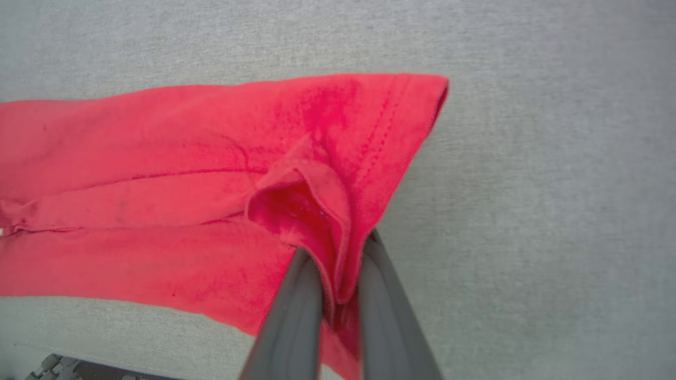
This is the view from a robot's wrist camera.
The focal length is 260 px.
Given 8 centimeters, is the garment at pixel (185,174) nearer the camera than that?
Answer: nope
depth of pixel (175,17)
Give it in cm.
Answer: Looks like 18.2 centimeters.
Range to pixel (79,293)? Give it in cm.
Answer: Depth: 17.7 centimeters.
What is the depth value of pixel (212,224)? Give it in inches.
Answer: About 6.1 inches.
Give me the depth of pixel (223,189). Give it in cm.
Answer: Its depth is about 15.0 centimeters.
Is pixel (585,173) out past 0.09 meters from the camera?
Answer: yep
